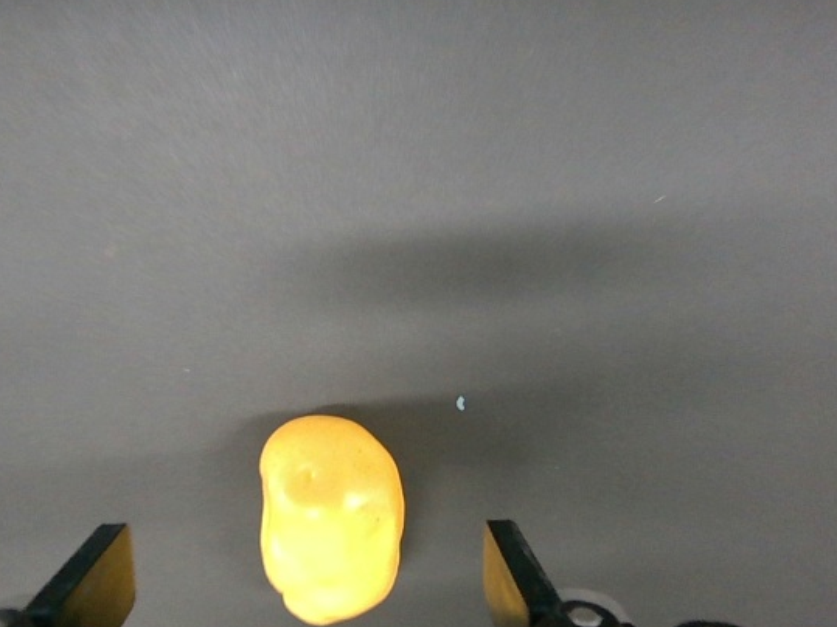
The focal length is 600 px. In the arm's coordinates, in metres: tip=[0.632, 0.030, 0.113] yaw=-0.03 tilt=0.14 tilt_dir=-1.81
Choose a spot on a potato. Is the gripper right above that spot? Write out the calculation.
Potato: pixel (329, 517)
Going straight down, the gripper lands at: (328, 444)
Error right in the picture ≈ 0.001 m
Error up in the picture ≈ -0.026 m
Picture right, in the arm's axes = (cos(yaw), sin(yaw)) = (cos(-0.03), sin(-0.03)) = (1.000, -0.030)
Picture up, in the arm's axes = (-sin(yaw), cos(yaw)) = (0.030, 1.000)
Move = error right × picture right + error up × picture up = 0.001 × (1.000, -0.030) + (-0.026) × (0.030, 1.000) = (0.000, -0.026) m
New position = tip + move = (0.632, 0.030) + (0.000, -0.026) = (0.632, 0.004) m
Length of the move = √(0.000² + (-0.026)²) = 0.026 m
Lined up (within 0.02 m)? 0.026 ≥ 0.02, so no
